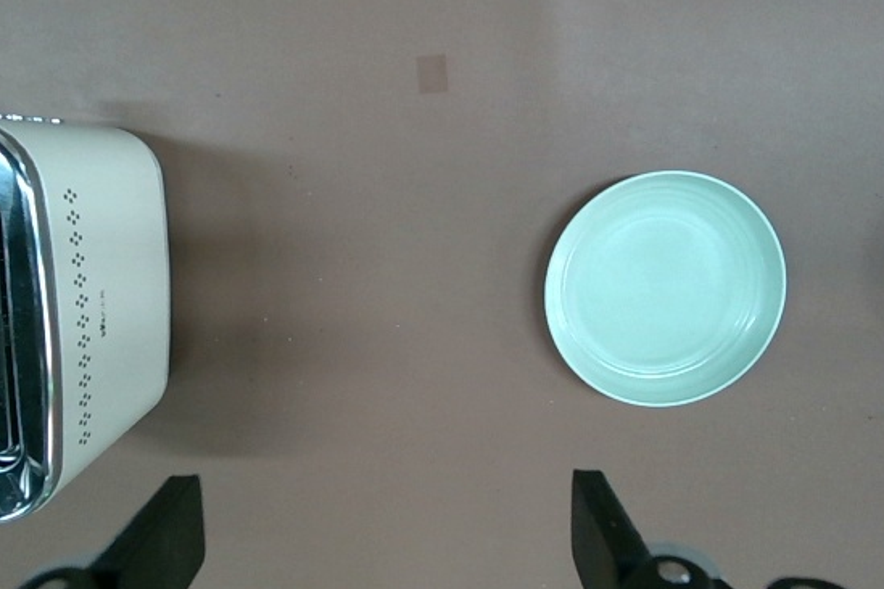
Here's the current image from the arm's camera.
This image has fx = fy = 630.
- Wrist-cam up/down from the gripper's centerline toward the toaster: up
- lateral gap from the gripper to the toaster: left 20.8 cm
- fingertip move to the pale green plate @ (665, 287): right 20.9 cm; up 0.0 cm; forward 36.4 cm
- range to the toaster: 40.4 cm
